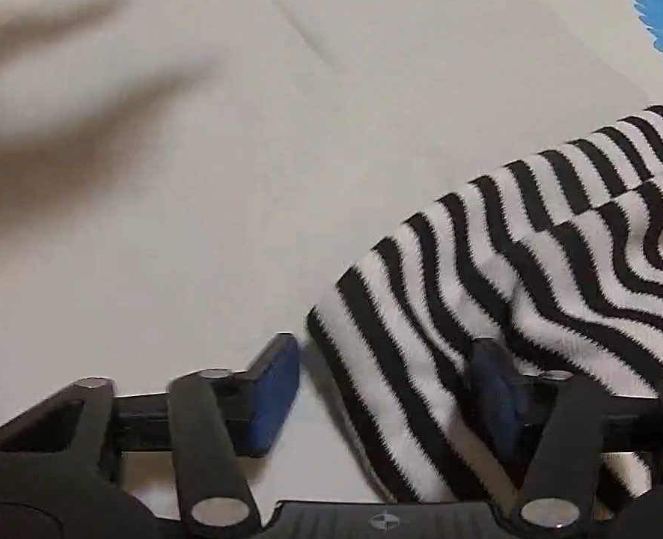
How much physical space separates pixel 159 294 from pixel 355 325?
0.072 metres

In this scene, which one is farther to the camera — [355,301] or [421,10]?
[421,10]

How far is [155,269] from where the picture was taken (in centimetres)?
18.4

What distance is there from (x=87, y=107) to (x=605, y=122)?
0.246 metres

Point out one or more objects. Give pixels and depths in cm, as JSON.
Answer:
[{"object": "bed sheet", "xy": [131, 90], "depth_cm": 22.0}]

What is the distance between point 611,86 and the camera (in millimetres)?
270

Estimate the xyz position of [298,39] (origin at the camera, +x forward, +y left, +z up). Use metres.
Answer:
(0.248, 0.017, 0.107)

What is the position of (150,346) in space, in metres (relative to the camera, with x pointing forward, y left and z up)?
(0.172, 0.058, -0.025)

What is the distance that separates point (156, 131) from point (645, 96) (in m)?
0.260

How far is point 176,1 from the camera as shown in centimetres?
25.2

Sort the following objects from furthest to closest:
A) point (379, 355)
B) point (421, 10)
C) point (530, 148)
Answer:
point (421, 10) → point (530, 148) → point (379, 355)

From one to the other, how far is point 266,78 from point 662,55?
0.261m

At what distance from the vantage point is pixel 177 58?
0.760 ft

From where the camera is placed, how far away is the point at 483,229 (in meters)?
0.158

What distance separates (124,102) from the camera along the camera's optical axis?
21.7 cm

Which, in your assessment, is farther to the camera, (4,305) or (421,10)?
(421,10)

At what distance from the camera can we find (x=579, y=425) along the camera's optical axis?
0.077 m

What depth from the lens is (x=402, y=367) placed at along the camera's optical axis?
0.460ft
